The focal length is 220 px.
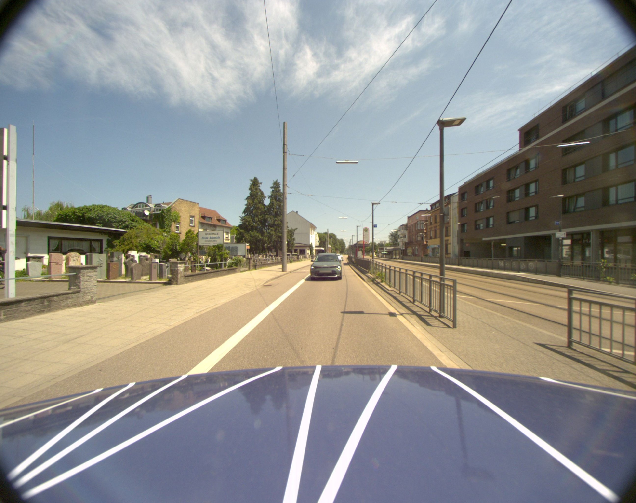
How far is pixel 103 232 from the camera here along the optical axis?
53.8 feet

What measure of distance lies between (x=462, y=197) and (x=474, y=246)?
9.65 meters

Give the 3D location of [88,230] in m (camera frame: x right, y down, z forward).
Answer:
(-15.84, -1.60, 15.35)

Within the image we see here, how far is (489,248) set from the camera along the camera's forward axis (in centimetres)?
4223

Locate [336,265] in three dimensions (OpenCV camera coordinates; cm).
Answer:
(100, 71, 1334)

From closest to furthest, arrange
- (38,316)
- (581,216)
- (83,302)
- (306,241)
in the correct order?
(38,316), (83,302), (581,216), (306,241)

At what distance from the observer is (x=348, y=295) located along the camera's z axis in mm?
8739

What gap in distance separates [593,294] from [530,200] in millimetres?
23755

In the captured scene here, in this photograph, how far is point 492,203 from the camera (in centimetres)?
3460

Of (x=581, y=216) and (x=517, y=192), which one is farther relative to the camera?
(x=517, y=192)

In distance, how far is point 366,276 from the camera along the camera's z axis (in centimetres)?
1391

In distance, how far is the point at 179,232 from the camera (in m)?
43.2

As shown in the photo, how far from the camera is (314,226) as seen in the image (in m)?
69.8

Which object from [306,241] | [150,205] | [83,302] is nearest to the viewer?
[83,302]

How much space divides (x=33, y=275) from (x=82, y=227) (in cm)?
565

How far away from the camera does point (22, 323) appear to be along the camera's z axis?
4808mm

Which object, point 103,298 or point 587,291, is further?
point 587,291

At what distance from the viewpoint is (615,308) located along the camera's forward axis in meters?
7.16

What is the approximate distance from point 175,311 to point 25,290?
778 centimetres

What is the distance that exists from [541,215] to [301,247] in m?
45.3

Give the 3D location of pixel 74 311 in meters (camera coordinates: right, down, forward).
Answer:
(-6.33, 1.49, 5.77)

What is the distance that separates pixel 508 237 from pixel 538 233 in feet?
15.6

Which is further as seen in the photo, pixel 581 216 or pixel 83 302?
pixel 581 216
